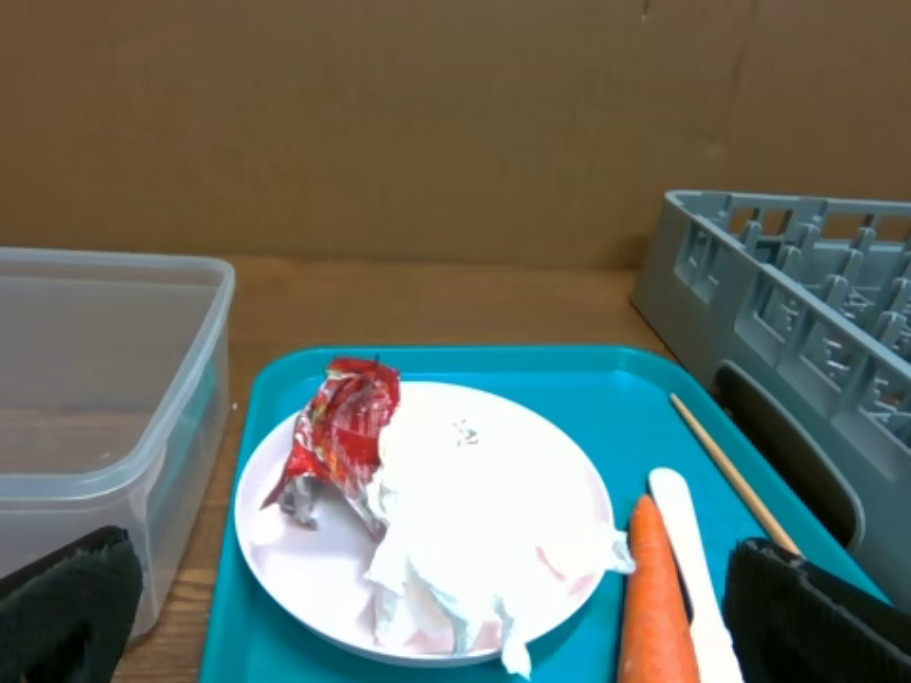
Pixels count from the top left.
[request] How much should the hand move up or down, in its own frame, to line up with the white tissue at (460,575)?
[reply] Down by 11.6 centimeters
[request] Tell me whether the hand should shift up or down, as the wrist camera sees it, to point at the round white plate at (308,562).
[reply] Down
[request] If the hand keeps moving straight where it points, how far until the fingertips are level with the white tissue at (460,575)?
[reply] 10.7 centimeters
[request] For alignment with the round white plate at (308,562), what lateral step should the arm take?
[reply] Left by 5.8 centimeters
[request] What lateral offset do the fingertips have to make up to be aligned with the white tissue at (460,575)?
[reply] Right by 1.0 centimeters
